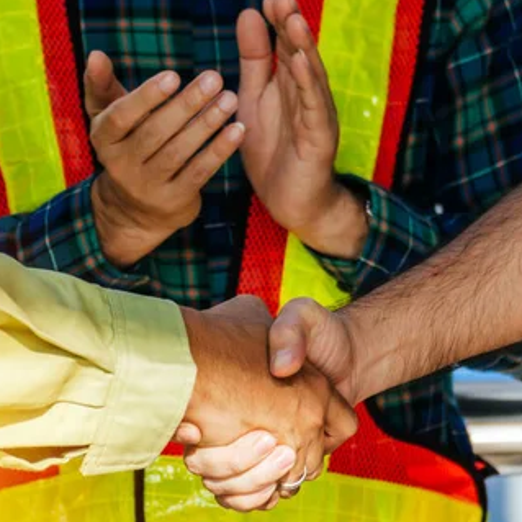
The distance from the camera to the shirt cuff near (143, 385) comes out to 5 ft.
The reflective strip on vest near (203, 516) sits 5 ft from the camera.
